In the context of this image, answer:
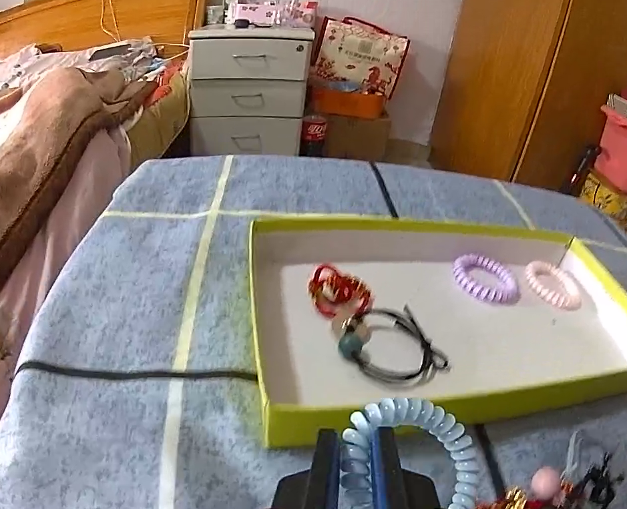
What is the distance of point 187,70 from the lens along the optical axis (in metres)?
1.26

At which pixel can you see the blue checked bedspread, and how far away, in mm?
(106,343), 212 mm

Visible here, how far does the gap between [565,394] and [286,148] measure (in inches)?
52.80

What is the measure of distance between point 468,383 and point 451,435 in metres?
0.10

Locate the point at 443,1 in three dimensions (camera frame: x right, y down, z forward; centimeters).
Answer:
(52.0, -114.5, 149.5)

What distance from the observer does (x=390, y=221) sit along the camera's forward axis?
0.956 ft

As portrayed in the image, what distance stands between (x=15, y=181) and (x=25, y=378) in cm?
51.6

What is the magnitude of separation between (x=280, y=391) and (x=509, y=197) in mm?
366

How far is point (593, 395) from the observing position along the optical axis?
0.20 meters

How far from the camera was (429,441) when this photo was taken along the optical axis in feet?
0.59

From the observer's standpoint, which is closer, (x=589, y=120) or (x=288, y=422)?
(x=288, y=422)

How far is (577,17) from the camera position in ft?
2.62

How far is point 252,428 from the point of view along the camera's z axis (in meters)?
0.18

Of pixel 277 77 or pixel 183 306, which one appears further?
pixel 277 77

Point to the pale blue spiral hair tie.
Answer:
(447,429)

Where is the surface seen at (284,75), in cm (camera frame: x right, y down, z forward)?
(-10.2, -58.8, 125.2)

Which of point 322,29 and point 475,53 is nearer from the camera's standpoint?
point 475,53

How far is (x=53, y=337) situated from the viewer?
207 mm

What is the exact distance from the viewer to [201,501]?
0.478ft
